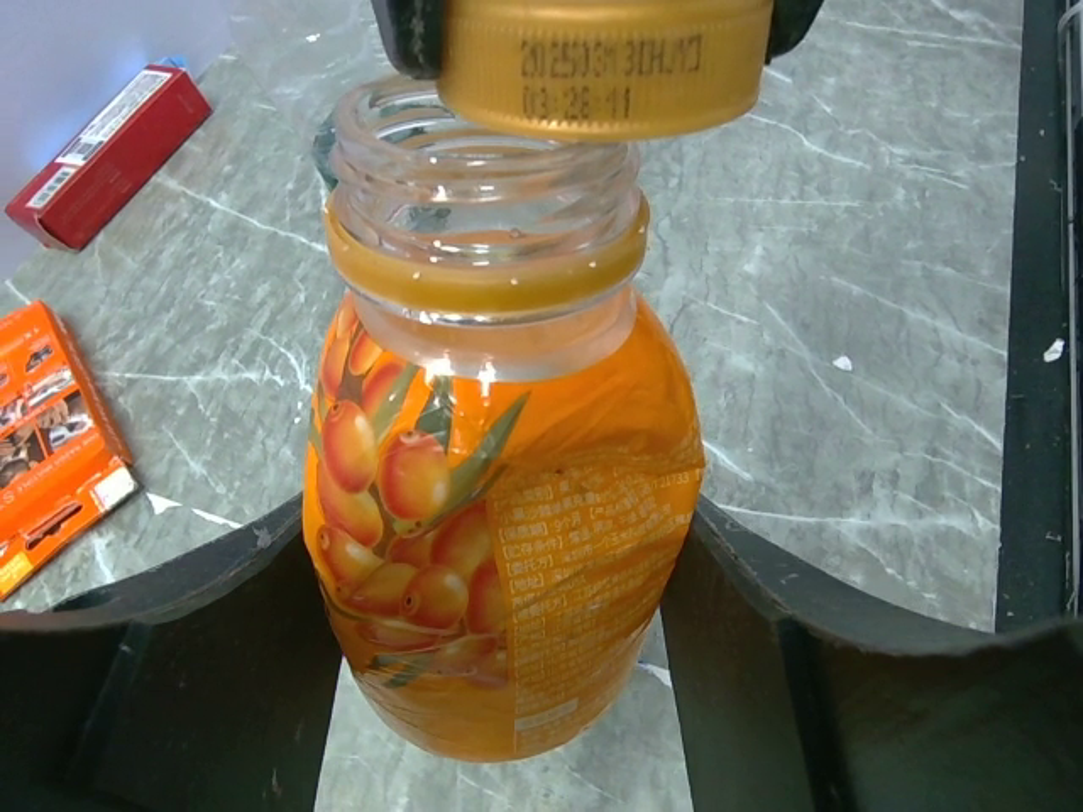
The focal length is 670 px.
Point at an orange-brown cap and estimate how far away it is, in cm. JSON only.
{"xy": [593, 70], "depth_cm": 6.3}
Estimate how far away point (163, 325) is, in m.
0.465
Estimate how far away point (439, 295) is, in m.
0.072
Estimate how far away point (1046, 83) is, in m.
0.415
